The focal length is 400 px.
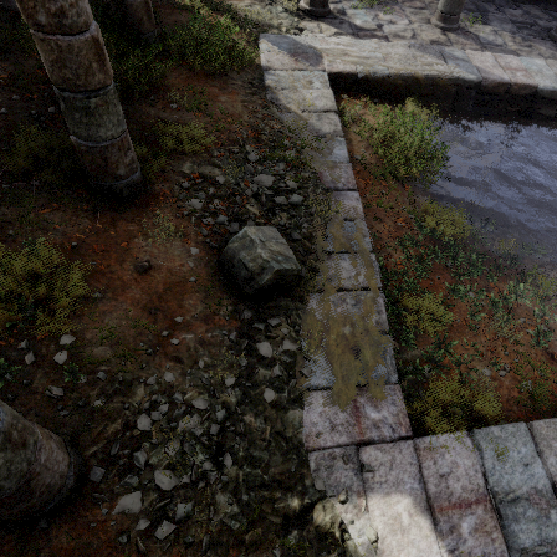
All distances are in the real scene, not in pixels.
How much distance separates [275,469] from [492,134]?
26.3 feet

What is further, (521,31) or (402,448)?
(521,31)

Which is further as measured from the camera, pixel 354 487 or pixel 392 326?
pixel 392 326

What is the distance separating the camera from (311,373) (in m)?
4.27

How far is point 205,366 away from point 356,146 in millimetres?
4907

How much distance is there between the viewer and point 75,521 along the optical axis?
3.14 metres

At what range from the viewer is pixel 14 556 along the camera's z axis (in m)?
2.83

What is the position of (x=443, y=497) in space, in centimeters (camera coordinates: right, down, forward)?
(160, 213, 355)

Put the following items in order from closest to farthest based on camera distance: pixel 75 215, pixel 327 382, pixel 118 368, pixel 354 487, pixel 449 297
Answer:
1. pixel 354 487
2. pixel 118 368
3. pixel 327 382
4. pixel 75 215
5. pixel 449 297

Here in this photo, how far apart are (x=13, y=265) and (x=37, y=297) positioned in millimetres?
498

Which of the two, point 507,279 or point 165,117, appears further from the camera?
point 165,117

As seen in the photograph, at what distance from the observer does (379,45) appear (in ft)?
28.9

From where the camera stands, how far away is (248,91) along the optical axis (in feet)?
24.7

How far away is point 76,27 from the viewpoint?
3.78m

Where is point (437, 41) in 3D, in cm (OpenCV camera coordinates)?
(396, -583, 988)

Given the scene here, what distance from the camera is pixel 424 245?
5.89 meters

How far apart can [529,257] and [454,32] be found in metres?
7.35

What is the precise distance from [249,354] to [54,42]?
3.27 meters

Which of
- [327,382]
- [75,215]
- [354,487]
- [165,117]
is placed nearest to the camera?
[354,487]

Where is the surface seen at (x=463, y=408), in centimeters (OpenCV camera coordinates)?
(212, 149, 424)

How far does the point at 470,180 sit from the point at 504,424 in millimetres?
4805

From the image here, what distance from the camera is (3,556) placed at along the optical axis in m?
2.95

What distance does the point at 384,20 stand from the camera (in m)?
10.3
